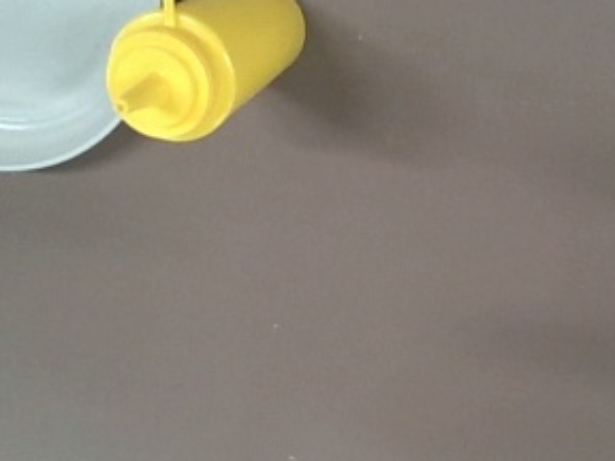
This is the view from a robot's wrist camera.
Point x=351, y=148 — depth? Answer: 45 centimetres
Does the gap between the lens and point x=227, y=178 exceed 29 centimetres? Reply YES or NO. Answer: YES
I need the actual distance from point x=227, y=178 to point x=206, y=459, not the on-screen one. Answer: 20 centimetres
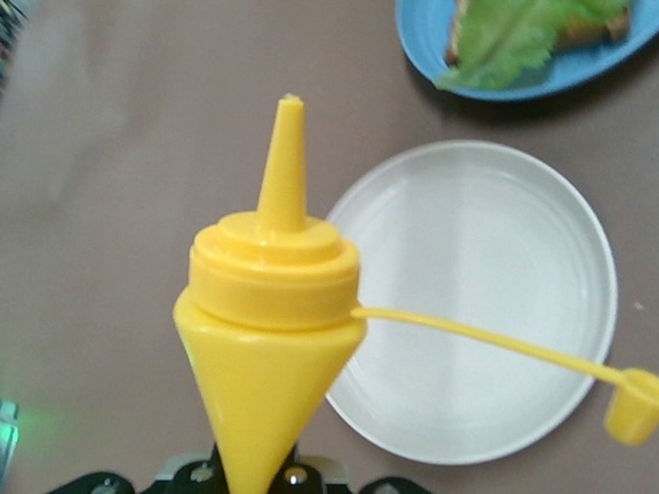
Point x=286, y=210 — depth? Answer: 12 centimetres
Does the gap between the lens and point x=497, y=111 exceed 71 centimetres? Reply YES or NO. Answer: NO
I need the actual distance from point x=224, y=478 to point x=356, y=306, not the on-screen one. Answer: 5 centimetres
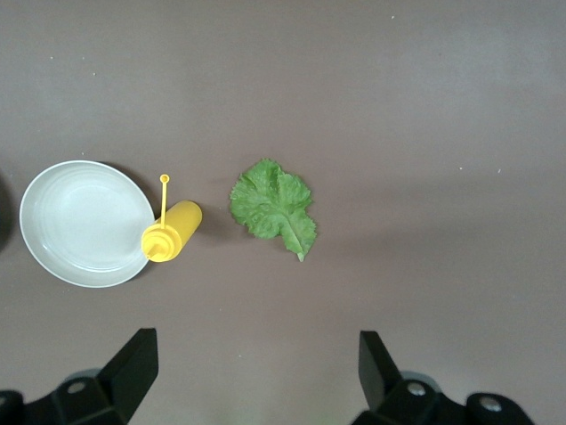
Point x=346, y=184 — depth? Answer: 54 centimetres
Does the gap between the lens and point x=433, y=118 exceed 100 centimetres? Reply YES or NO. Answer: NO
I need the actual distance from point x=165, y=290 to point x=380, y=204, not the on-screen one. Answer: 38 centimetres
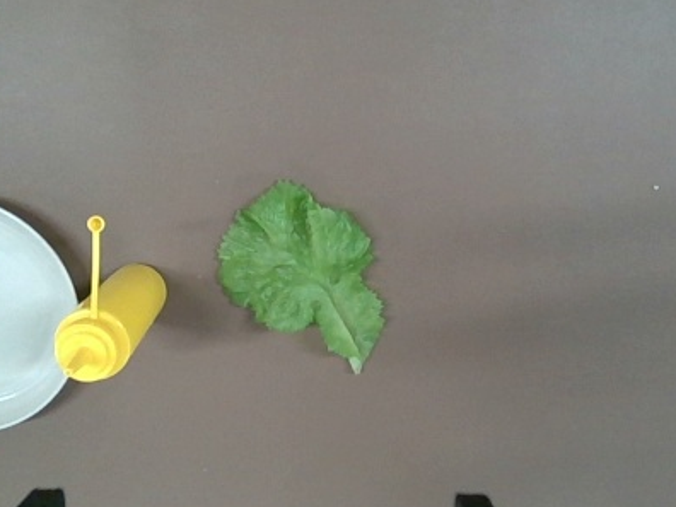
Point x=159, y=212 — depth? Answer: 53 centimetres
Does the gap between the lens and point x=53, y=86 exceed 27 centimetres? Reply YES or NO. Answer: YES
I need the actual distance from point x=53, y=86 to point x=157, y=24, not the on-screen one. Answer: 9 centimetres
